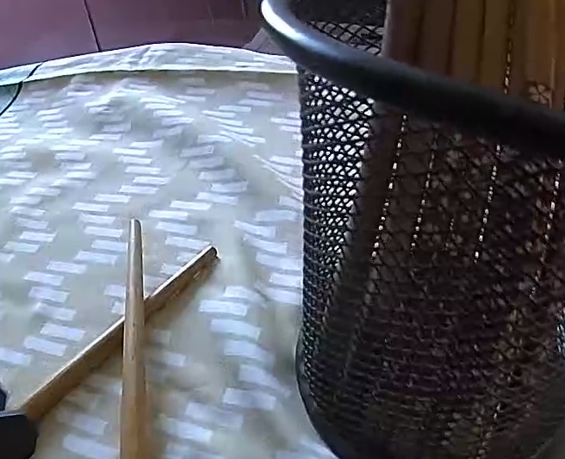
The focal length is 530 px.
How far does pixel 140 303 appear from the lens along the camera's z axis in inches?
5.95

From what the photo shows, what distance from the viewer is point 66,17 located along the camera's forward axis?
97.1 centimetres

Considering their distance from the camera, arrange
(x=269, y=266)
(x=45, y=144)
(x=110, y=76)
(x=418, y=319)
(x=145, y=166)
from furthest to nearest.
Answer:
(x=110, y=76) → (x=45, y=144) → (x=145, y=166) → (x=269, y=266) → (x=418, y=319)

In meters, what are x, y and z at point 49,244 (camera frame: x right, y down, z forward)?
(-0.088, 0.004, 0.188)

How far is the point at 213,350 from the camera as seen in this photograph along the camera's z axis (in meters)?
0.147

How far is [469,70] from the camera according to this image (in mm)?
108

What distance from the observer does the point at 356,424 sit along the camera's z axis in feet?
0.377

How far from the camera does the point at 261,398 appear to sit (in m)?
0.134

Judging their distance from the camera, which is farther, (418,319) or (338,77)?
(418,319)

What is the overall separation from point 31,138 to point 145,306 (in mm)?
152

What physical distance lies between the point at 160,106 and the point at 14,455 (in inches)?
7.49

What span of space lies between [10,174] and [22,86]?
4.21 inches

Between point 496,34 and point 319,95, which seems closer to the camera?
point 319,95

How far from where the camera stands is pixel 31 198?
0.212 metres

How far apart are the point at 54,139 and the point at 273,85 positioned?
116 mm

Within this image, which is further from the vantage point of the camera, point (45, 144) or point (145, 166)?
point (45, 144)

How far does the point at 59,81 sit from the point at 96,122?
68 millimetres

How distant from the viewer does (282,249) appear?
180 millimetres

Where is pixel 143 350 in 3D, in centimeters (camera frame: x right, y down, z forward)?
(-3.8, 3.3, 13.9)

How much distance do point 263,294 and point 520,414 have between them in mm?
90

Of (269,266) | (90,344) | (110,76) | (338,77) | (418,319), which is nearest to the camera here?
(338,77)

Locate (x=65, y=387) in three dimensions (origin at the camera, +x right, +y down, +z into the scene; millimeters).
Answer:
(-61, 44, 135)

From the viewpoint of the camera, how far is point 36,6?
2.861 ft
